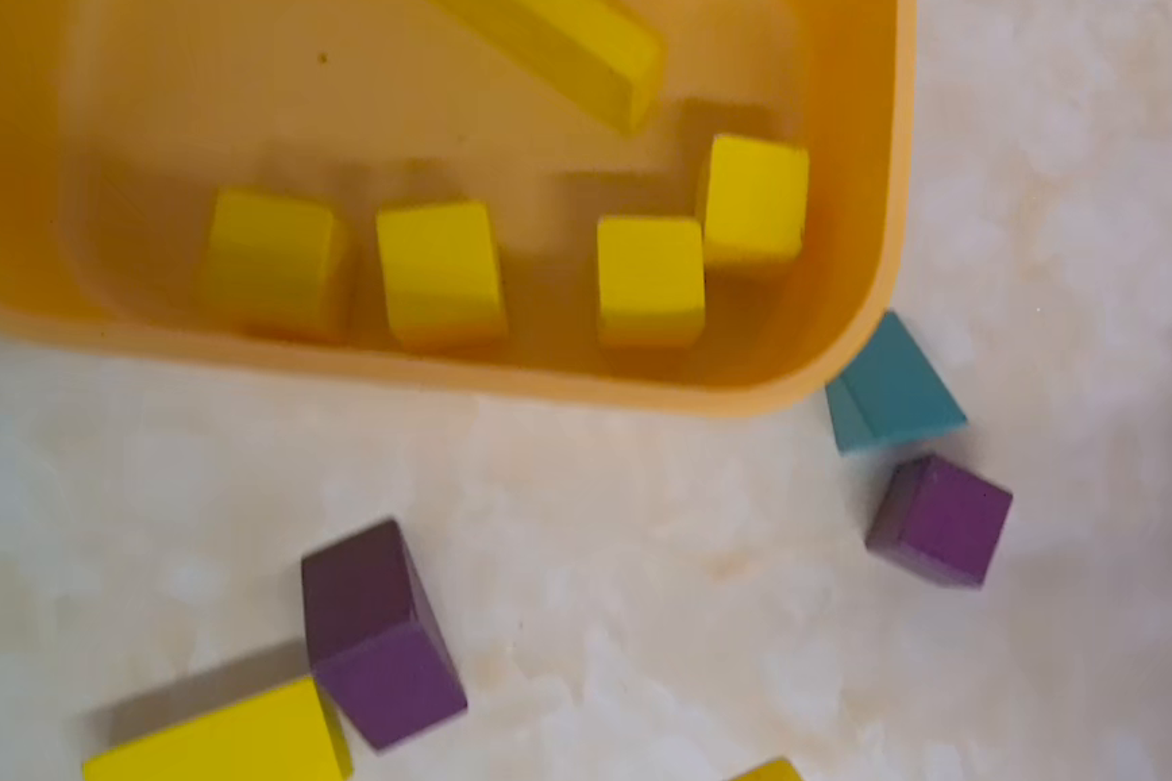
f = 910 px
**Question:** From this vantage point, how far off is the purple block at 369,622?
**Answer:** About 24 centimeters.

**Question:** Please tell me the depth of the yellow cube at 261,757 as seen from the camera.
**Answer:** About 24 centimeters.

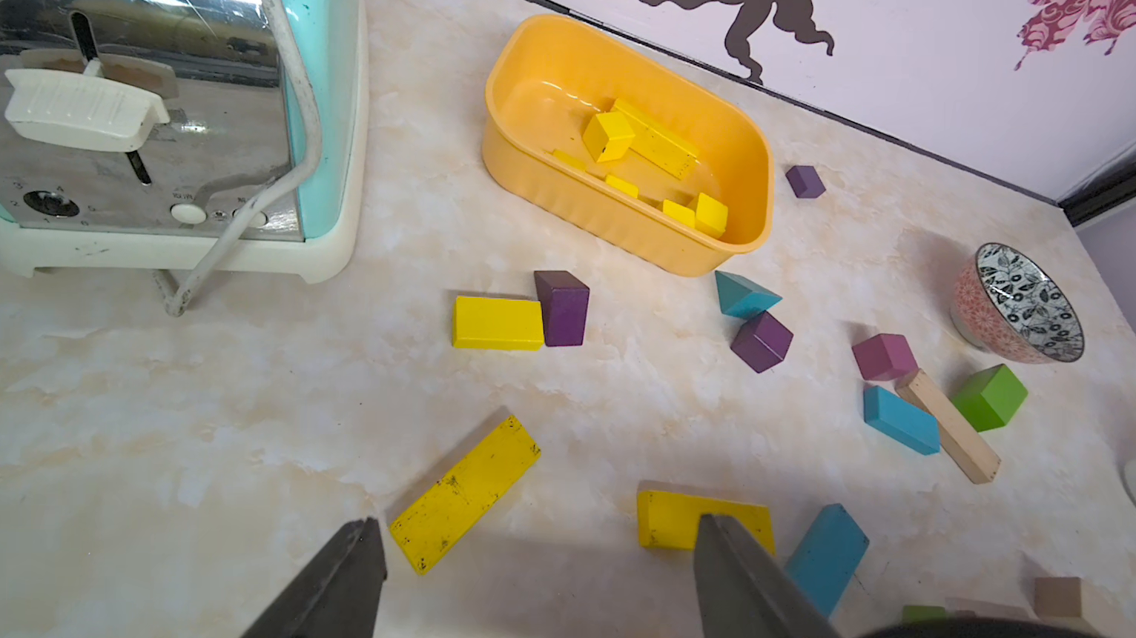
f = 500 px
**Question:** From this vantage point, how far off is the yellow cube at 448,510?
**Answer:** About 27 centimeters.

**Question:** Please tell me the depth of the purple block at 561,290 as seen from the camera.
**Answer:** About 34 centimeters.

